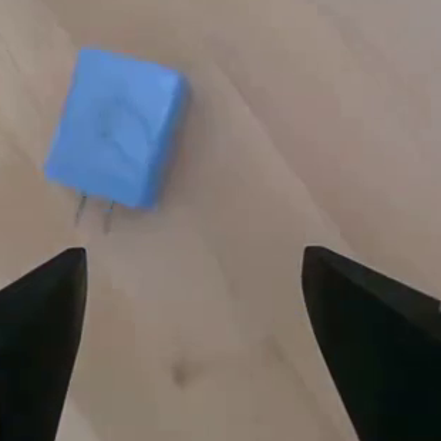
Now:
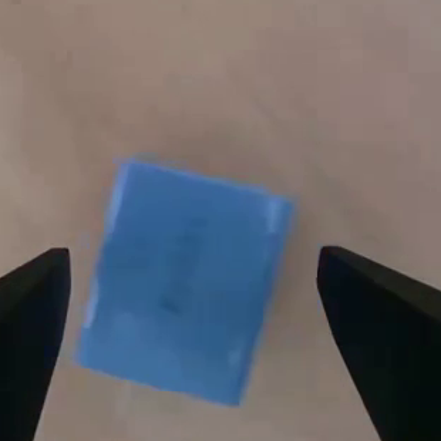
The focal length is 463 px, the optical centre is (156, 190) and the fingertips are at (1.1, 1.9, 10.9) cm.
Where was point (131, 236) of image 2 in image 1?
[85, 94]
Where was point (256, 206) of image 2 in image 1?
[163, 78]
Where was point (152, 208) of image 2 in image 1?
[99, 76]
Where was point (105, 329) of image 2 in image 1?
[65, 153]
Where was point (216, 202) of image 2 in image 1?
[138, 74]
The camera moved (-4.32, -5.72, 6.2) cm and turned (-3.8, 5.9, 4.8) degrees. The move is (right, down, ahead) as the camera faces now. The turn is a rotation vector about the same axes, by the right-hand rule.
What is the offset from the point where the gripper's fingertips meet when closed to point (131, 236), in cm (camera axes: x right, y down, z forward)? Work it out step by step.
Same point in image 1: (85, 94)
Lens distortion: small
Without the rotation = (85, 94) rotated by (3.8, -5.9, -4.8) degrees = (24, 68)
Disparity in y = 68 - 236 = -168 px
Pixels from centre = 68 - 190 = -122 px
Depth = (focal length × move down - pixels from centre × move ahead) / disparity = (463 × (-5.72) - (-122) × 6.2) / (-168) = (-2648.36 - (-756.4)) / (-168) = -1891.96 / (-168) = 11.3 cm
Right of the camera = (x - centre x) × depth / focal length = (131 - 156) × 11.3 / 463 = -0.6 cm
Down from the camera = (y - centre y) × depth / focal length = (236 - 190) × 11.3 / 463 = 1.1 cm
Offset = (right, down, depth) - fingertips = (-0.6, 1.1, 11.3) - (1.1, 1.9, 10.9) = (-1.7, -0.8, 0.4) cm
Would closing now pinch that exact spot? maybe
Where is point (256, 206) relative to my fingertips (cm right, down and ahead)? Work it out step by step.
Same point in image 1: (163, 78)
Lens distortion: small
Without the rotation = (163, 78) rotated by (3.8, -5.9, -4.8) degrees = (104, 46)
Disparity in y = 46 - 206 = -160 px
Pixels from centre = 46 - 190 = -144 px
Depth = (focal length × move down - pixels from centre × move ahead) / disparity = (463 × (-5.72) - (-144) × 6.2) / (-160) = (-2648.36 - (-892.8)) / (-160) = -1755.56 / (-160) = 11.0 cm
Right of the camera = (x - centre x) × depth / focal length = (256 - 156) × 11.0 / 463 = 2.4 cm
Down from the camera = (y - centre y) × depth / focal length = (206 - 190) × 11.0 / 463 = 0.4 cm
Offset = (right, down, depth) - fingertips = (2.4, 0.4, 11.0) - (1.1, 1.9, 10.9) = (1.3, -1.5, 0.1) cm
Would closing now pinch that exact spot? maybe
